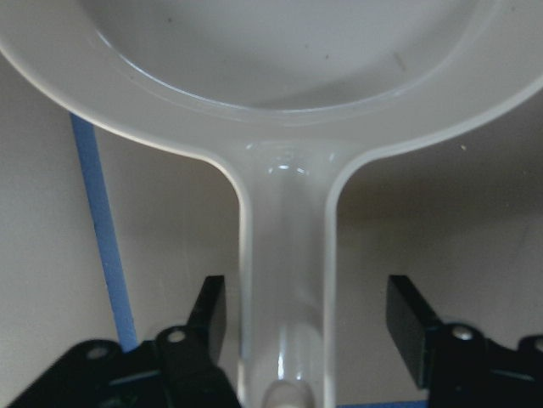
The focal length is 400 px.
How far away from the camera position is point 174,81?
17.6 cm

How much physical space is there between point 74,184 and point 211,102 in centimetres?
7.7

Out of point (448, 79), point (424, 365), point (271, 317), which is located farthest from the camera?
point (448, 79)

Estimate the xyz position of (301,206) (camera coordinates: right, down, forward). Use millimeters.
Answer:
(8, 1, 142)

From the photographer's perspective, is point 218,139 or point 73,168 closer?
point 218,139

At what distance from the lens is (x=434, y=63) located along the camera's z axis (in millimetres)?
173

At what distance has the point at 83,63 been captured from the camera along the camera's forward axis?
0.153 m

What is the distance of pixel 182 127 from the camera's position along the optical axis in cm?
15.5

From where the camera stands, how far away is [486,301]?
207mm

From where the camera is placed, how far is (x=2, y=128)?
0.597 feet

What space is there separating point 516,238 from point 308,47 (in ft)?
0.455

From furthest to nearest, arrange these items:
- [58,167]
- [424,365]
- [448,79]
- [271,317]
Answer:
1. [58,167]
2. [448,79]
3. [271,317]
4. [424,365]

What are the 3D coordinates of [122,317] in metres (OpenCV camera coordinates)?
(-0.081, 0.060, 0.207)

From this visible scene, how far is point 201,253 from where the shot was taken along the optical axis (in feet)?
0.651

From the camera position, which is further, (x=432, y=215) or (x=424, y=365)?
(x=432, y=215)

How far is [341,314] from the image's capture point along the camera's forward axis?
0.208 metres

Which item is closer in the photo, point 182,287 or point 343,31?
point 343,31

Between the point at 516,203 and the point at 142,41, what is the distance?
190 mm

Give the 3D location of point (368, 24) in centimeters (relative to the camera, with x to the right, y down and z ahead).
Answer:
(3.9, -7.6, 17.0)

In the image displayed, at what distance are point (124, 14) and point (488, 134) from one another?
171 mm

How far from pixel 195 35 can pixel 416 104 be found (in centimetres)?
9.7

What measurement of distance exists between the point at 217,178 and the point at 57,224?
0.083 meters

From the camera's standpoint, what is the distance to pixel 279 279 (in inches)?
5.62
